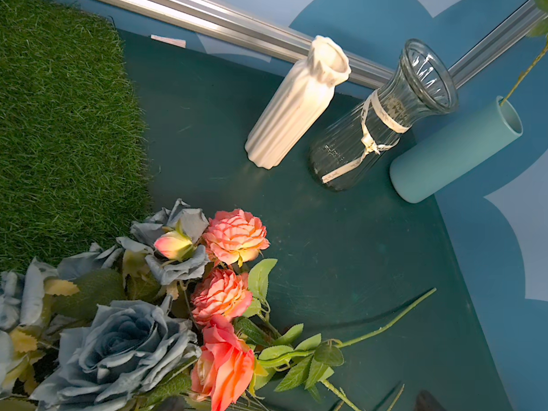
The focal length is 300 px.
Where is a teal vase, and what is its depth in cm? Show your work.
Position in the image: (478, 135)
Opposite edges: (441, 128), (468, 170)
Size in pixels = √((468 - 441)² + (170 - 128)²) = 50 px
Real size ≈ 8.2 cm
Distance from the camera = focal length × real size / size in pixels = 300 × 8.2 / 50 = 49.2 cm
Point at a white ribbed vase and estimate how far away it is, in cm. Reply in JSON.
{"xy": [302, 96], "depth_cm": 33.2}
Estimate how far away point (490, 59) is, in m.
0.60
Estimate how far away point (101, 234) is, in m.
0.30
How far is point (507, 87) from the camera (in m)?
0.60
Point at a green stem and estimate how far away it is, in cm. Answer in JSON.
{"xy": [371, 334], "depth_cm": 44.3}
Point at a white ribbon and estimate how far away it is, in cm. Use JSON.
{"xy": [371, 148], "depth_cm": 40.7}
